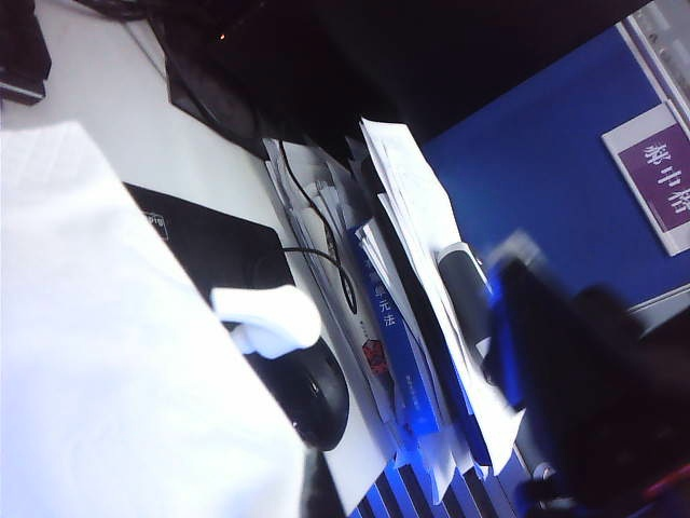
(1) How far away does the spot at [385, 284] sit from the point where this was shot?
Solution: 49.8 centimeters.
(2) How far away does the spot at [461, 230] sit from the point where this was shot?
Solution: 72.5 centimeters.
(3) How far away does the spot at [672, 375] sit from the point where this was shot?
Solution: 15.3 centimeters.
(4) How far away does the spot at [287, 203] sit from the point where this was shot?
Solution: 55.3 centimeters.
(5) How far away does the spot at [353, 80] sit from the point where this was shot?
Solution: 56.7 centimeters.
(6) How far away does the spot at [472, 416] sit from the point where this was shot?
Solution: 46.9 centimeters.
